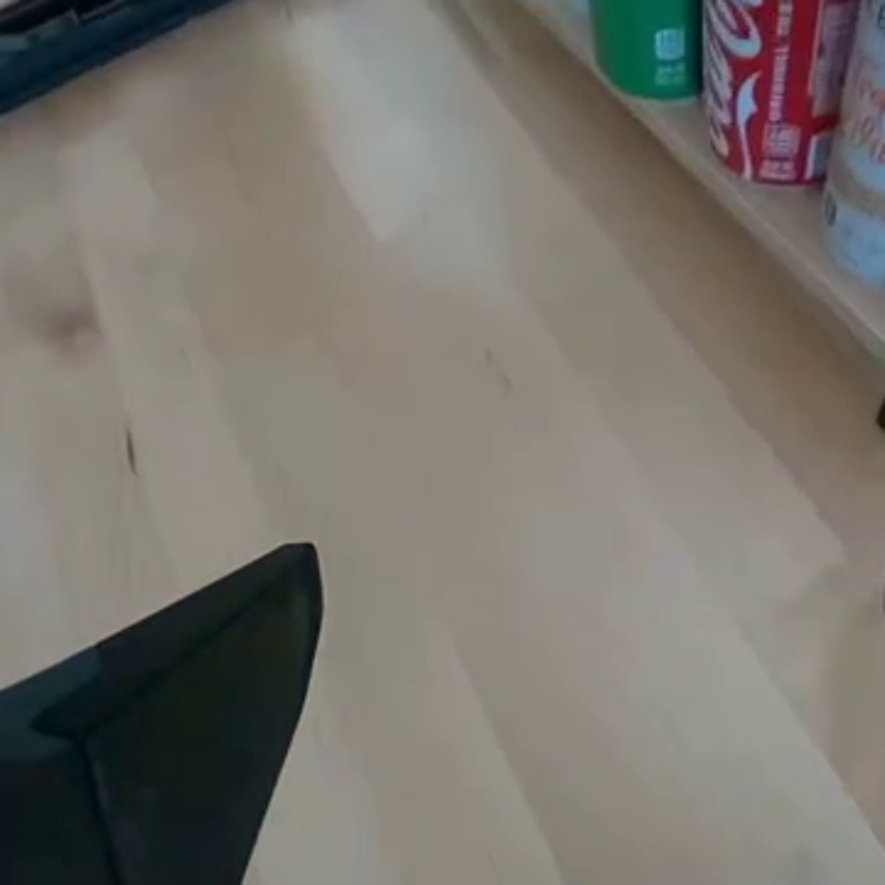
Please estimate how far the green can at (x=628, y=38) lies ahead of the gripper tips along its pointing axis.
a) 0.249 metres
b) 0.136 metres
a)
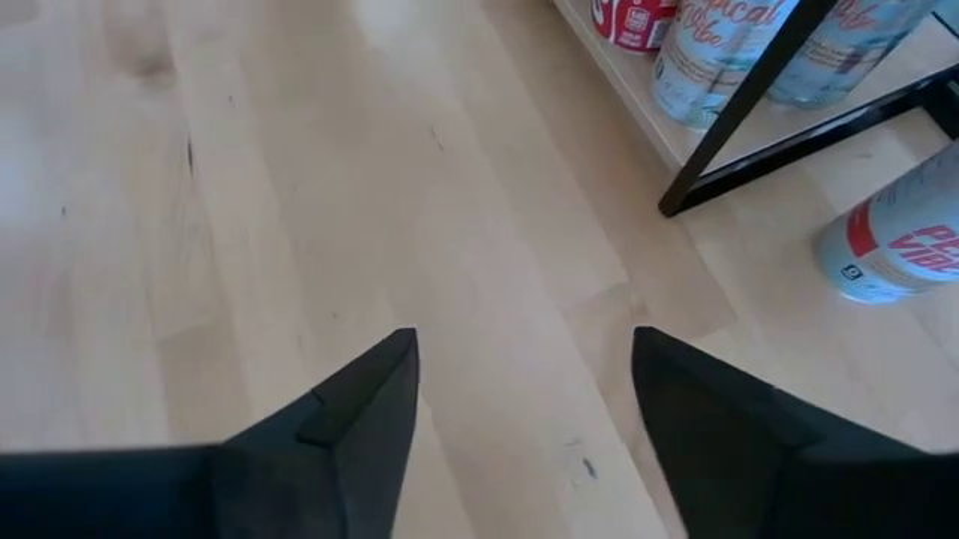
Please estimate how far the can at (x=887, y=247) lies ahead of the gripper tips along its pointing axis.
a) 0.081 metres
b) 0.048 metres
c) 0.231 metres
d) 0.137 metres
d)
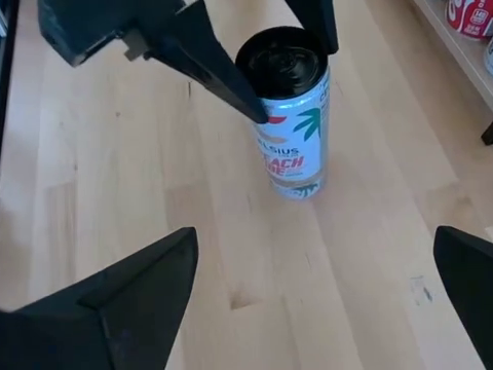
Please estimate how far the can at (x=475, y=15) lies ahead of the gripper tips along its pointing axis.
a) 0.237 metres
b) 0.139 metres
a)
